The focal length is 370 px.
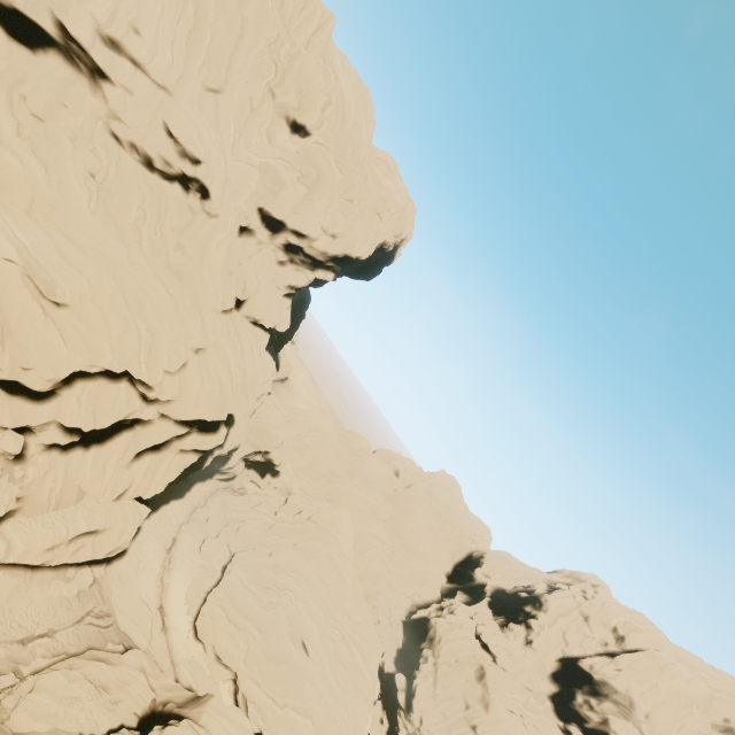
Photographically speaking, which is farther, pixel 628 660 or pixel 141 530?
pixel 628 660

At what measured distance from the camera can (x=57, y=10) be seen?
21.9 meters

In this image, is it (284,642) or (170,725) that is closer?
(170,725)

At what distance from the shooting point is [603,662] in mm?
49500

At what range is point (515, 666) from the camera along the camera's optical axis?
54.3m

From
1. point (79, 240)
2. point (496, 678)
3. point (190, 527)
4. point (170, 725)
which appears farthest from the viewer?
point (496, 678)

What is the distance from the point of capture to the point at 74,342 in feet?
72.2

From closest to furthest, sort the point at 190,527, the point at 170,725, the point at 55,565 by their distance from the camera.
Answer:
the point at 170,725 < the point at 55,565 < the point at 190,527

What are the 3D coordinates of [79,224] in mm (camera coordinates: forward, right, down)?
(24453, -19142, -9514)

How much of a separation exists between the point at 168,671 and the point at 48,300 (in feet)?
105

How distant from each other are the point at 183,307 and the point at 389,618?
215ft

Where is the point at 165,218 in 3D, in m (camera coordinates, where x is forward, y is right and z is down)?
(28.92, -15.86, -11.70)

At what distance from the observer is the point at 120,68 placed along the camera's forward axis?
2458 cm

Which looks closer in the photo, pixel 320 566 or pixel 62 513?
pixel 62 513

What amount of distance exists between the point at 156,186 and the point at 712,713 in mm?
85474

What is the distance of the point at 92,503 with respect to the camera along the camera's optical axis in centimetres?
2662

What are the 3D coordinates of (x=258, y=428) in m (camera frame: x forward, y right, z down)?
(55.09, -16.27, 9.21)

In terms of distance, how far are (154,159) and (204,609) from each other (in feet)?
130

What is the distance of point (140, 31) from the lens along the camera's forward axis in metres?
24.5

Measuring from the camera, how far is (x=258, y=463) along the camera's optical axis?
2371 inches

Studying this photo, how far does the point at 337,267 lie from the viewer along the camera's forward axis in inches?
1479

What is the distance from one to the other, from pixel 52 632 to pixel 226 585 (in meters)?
15.7

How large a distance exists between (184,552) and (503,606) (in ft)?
174
